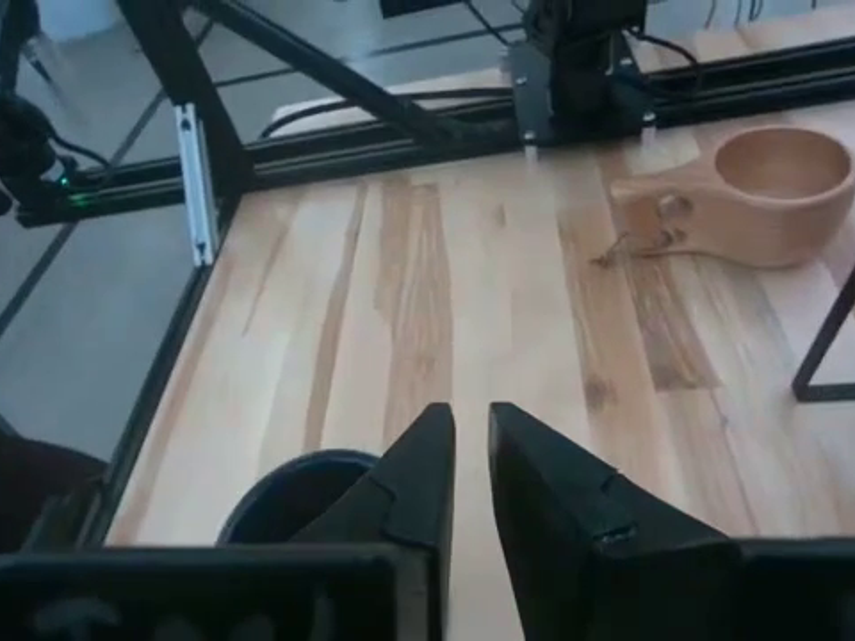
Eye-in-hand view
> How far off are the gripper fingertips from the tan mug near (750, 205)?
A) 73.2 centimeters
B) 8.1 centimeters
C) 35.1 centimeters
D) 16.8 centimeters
C
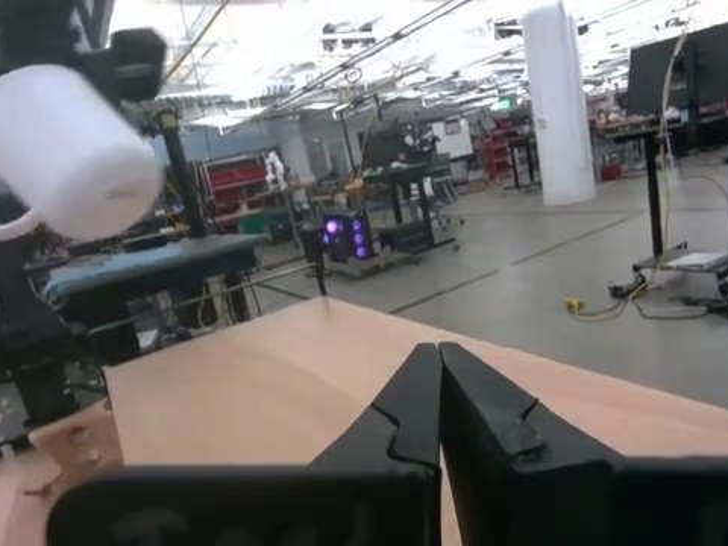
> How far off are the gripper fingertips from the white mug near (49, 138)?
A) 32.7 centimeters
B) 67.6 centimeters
A
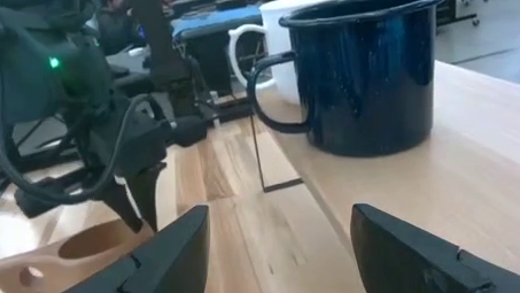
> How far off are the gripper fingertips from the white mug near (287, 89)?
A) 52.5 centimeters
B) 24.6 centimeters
B
